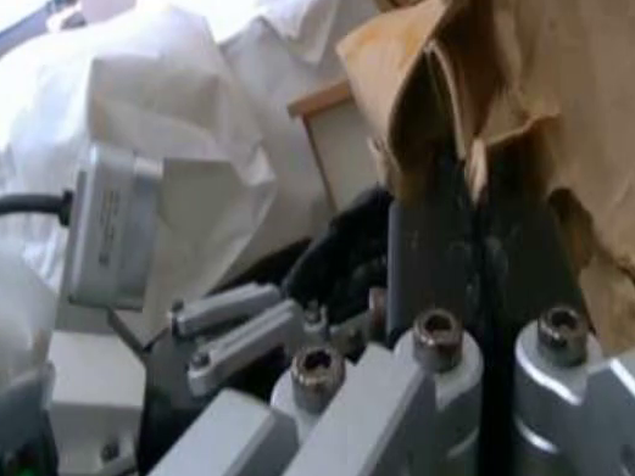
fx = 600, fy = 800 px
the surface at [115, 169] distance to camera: 21.4 cm
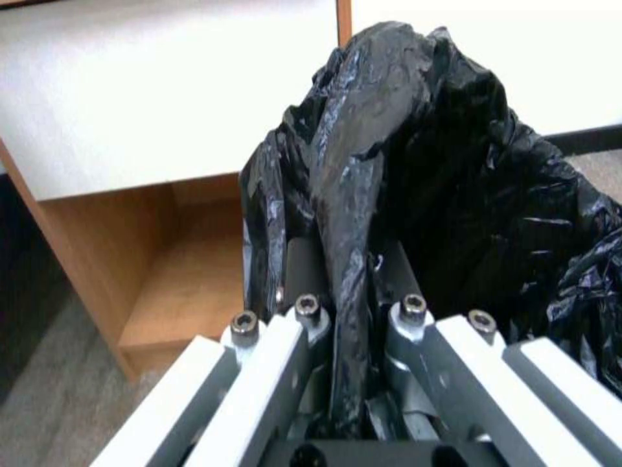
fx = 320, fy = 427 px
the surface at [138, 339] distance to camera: 49.6 cm
